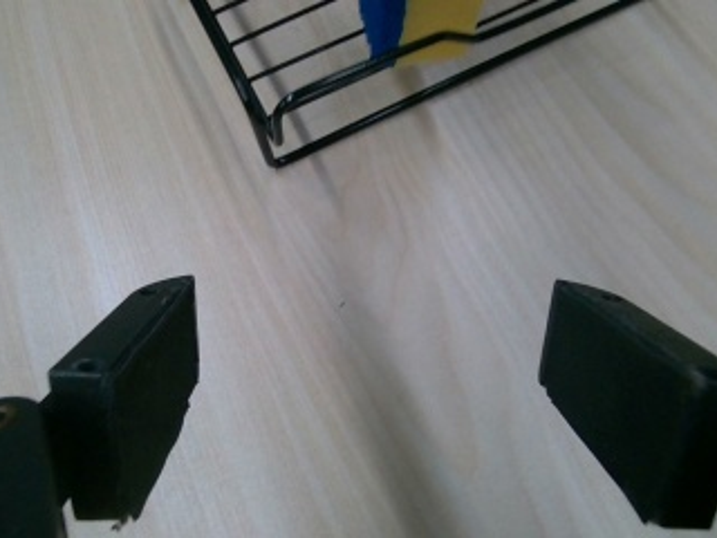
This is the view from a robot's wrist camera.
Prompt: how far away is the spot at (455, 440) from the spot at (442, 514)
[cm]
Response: 2.4

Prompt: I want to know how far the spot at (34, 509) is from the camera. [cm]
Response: 4.6

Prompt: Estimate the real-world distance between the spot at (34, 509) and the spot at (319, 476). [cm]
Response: 13.1

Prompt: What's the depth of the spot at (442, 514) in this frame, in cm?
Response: 16.4

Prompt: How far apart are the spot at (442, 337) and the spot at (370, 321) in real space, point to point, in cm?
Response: 2.7

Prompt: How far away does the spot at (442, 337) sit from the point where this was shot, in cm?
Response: 18.1

